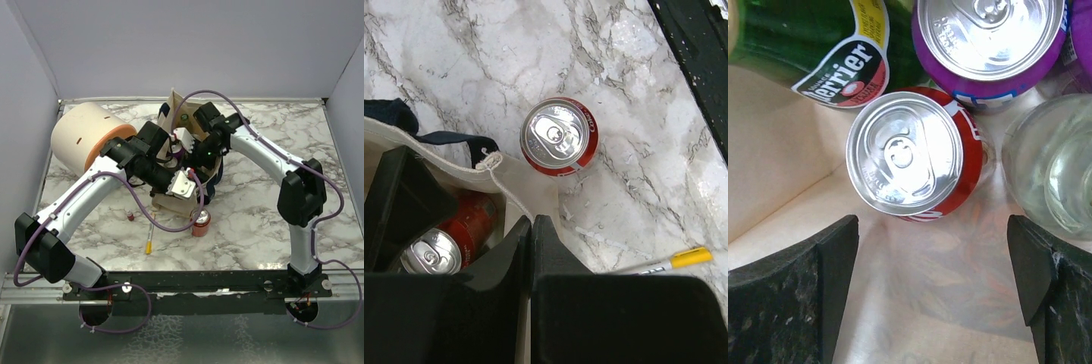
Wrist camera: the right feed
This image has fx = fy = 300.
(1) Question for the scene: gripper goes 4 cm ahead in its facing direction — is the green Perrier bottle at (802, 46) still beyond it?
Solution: no
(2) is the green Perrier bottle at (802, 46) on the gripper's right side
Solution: no
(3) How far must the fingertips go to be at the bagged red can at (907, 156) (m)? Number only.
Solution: 0.038
